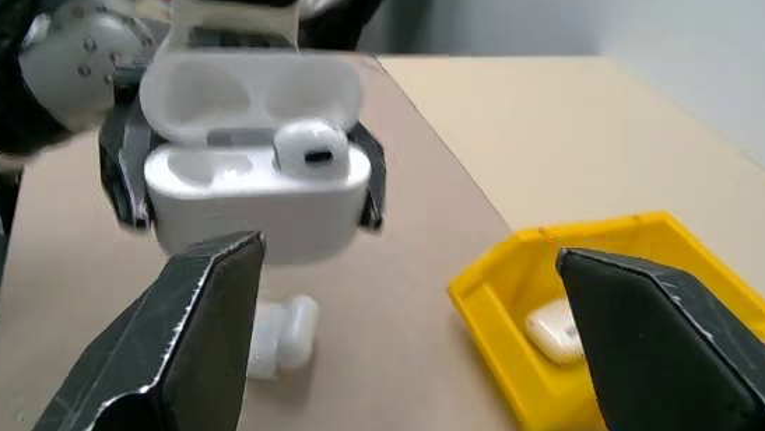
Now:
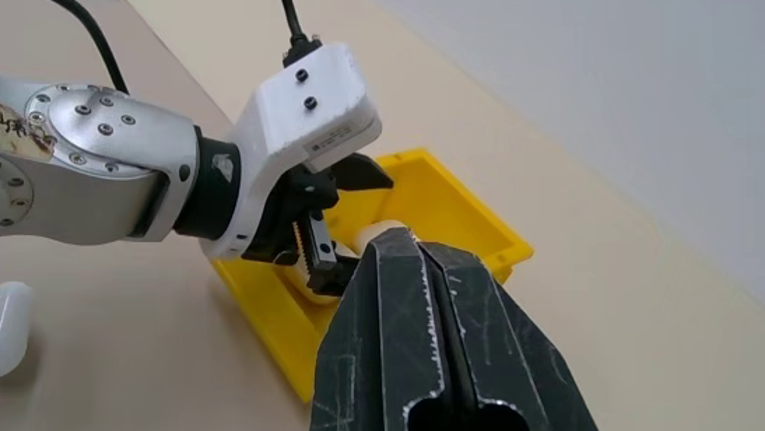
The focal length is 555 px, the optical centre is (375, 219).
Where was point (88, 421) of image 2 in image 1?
[351, 417]
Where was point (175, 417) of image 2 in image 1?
[417, 427]
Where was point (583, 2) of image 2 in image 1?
out of view
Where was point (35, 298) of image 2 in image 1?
[316, 314]
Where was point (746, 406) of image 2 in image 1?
out of view
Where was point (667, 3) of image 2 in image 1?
out of view
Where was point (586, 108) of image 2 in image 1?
out of view
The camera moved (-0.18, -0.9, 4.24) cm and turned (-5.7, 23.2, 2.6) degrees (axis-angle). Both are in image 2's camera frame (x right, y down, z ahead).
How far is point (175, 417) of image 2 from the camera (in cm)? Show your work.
Match in image 1: (417, 427)
Lens distortion: small
Corrected for the turn = (417, 427) rotated by (5.7, -23.2, -2.6) degrees = (196, 377)
Shift in y = 377 - 417 = -40 px
Pixels from centre = 377 - 219 = 158 px
Depth = (focal length * move down - pixels from centre * move ahead) / shift = (555 * (-0.9) - 158 * 4.24) / (-40) = (-499.5 - 669.92) / (-40) = -1169.42 / (-40) = 29.2 cm
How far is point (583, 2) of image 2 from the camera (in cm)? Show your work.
Match in image 1: out of view, so can't triangulate
Depth by eye ~ 62.6 cm
